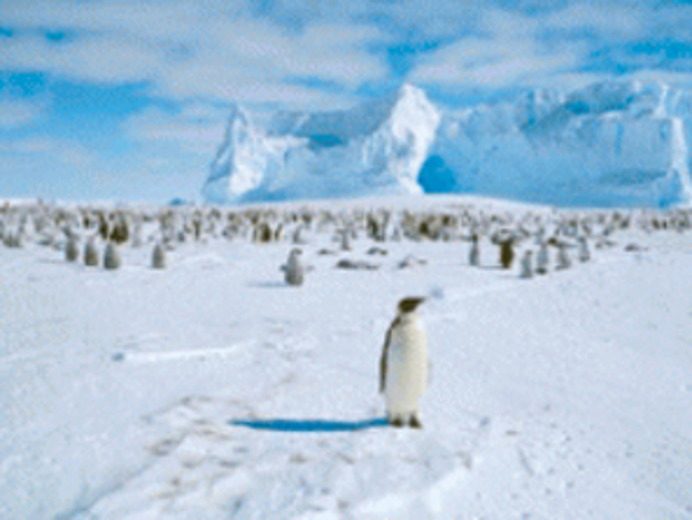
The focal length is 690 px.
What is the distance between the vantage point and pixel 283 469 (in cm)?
417

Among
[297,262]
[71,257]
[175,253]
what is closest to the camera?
[297,262]

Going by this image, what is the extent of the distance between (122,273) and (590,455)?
11.6 meters

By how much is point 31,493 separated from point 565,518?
9.52 feet

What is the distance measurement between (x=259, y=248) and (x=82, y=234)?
9905 mm

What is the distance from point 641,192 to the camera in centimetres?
7829

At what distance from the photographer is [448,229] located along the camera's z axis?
30597mm

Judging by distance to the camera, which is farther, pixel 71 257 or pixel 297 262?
pixel 71 257

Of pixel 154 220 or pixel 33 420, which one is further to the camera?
pixel 154 220

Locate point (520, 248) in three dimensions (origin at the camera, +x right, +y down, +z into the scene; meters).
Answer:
(6.17, -0.41, 24.07)

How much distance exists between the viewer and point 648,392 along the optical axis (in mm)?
6502

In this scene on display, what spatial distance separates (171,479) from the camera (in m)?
3.98

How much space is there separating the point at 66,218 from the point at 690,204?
65.8 metres

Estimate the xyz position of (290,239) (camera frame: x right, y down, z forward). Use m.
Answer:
(-2.20, -0.83, 27.60)

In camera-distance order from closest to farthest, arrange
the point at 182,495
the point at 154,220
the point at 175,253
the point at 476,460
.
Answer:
the point at 182,495
the point at 476,460
the point at 175,253
the point at 154,220

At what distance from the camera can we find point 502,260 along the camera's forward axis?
54.8ft

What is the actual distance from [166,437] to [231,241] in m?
22.3

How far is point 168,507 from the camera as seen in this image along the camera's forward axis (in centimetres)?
362

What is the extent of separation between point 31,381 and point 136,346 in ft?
4.68

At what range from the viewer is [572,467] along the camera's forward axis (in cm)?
451

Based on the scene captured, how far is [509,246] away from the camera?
16.6 metres

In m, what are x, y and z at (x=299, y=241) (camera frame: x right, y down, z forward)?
(-1.71, -0.69, 25.72)

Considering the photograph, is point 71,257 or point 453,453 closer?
point 453,453
